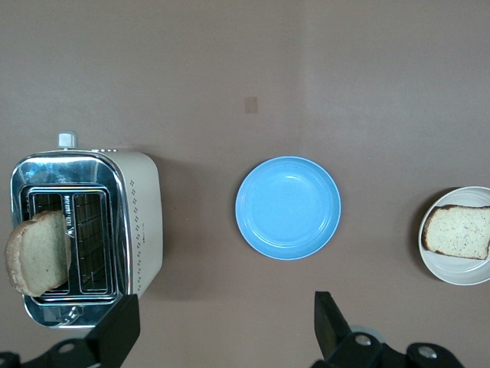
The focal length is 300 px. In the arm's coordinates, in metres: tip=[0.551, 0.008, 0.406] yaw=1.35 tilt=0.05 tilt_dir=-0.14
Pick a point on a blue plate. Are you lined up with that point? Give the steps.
Blue plate: at (288, 198)
Spot straight below the gripper: (241, 192)
Error right in the picture ~ 0.090 m
Error up in the picture ~ -0.016 m
Picture right, in the arm's axes = (cos(yaw), sin(yaw)) = (cos(1.35), sin(1.35)) = (0.219, 0.976)
Picture up, in the arm's axes = (-sin(yaw), cos(yaw)) = (-0.976, 0.219)
Move = error right * picture right + error up * picture up = 0.090 * (0.219, 0.976) + (-0.016) * (-0.976, 0.219) = (0.035, 0.084) m
Goal = tip + move = (0.551, 0.008) + (0.035, 0.084) = (0.586, 0.092) m
Distance to move = sqrt(0.035**2 + 0.084**2) = 0.091 m
Lined up (within 0.02 m)? 0.091 >= 0.02, so no
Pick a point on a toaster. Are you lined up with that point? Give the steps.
Toaster: at (104, 189)
Spot straight below the gripper: (241, 192)
Error right in the picture ~ -0.175 m
Error up in the picture ~ 0.032 m
Picture right, in the arm's axes = (cos(yaw), sin(yaw)) = (cos(1.35), sin(1.35)) = (0.219, 0.976)
Picture up, in the arm's axes = (-sin(yaw), cos(yaw)) = (-0.976, 0.219)
Move = error right * picture right + error up * picture up = -0.175 * (0.219, 0.976) + 0.032 * (-0.976, 0.219) = (-0.070, -0.164) m
Goal = tip + move = (0.551, 0.008) + (-0.070, -0.164) = (0.481, -0.156) m
Distance to move = sqrt((-0.070)**2 + (-0.164)**2) = 0.178 m
Lined up (within 0.02 m)? 0.178 >= 0.02, so no
